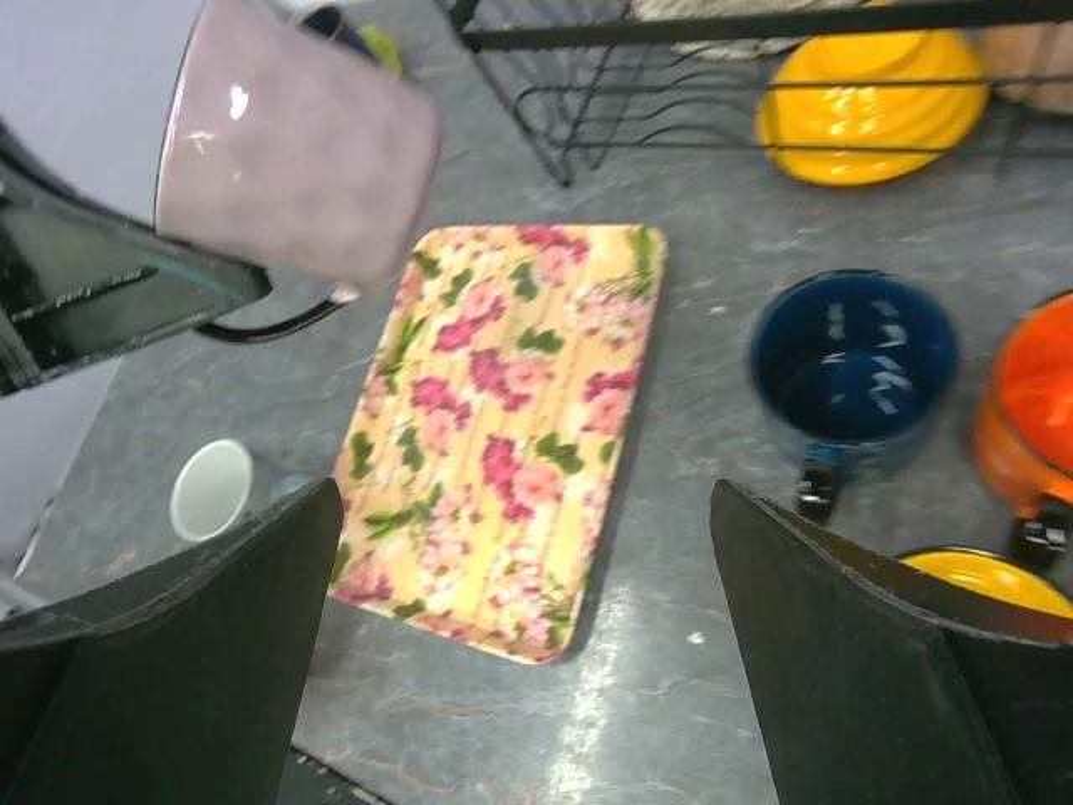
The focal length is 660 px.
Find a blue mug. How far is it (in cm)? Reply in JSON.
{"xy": [855, 347], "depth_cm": 35.1}
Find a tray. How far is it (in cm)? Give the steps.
Position in the image: (478, 460)
Opposite edges: (434, 631), (537, 226)
Size in the image = sqrt((537 - 434)^2 + (631 - 226)^2) = 418 px
Physical size ≈ 29.7 cm
Depth = focal length * physical size / size in the image = 660 * 29.7 / 418 = 46.9 cm
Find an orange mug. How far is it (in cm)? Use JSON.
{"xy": [1023, 473], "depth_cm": 26.9}
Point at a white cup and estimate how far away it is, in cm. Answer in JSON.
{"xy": [225, 482], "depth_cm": 45.3}
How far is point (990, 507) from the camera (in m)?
0.323
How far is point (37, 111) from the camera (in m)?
0.646
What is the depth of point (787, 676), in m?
0.105
